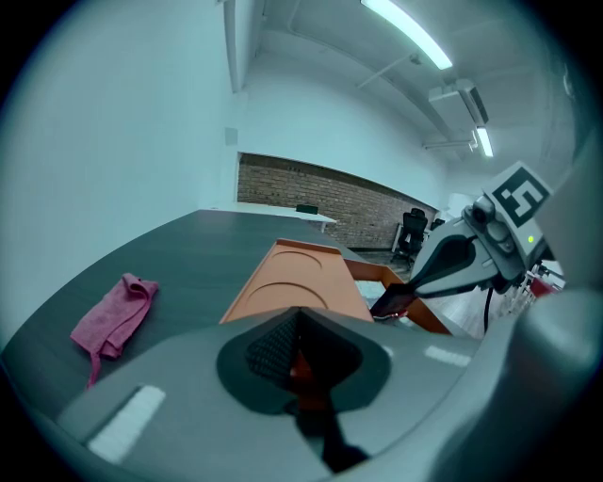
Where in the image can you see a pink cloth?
[114,316]

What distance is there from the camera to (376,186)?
7.298 feet

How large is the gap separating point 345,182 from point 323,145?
2.135 feet

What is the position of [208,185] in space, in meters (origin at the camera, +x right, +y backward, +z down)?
(-0.737, -1.033, -0.435)

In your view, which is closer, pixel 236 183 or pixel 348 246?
pixel 236 183

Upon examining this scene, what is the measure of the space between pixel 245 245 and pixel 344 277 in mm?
333

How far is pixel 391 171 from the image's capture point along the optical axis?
208.7cm

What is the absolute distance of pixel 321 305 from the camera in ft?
0.446

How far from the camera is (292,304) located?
0.434ft

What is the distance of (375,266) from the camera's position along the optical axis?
286 millimetres

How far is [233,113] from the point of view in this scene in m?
1.207

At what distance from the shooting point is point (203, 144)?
0.765 metres

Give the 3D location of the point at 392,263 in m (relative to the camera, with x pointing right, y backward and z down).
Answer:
(1.703, -2.261, 0.451)

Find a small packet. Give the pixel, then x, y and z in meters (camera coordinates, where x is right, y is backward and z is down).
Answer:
(394, 299), at (0.121, -0.149, 0.077)

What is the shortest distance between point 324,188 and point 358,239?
3.748ft

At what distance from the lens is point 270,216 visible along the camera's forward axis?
102.2 cm

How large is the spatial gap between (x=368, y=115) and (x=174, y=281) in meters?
2.815

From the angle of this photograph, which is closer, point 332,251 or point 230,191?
point 332,251

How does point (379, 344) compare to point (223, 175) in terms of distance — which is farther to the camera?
point (223, 175)
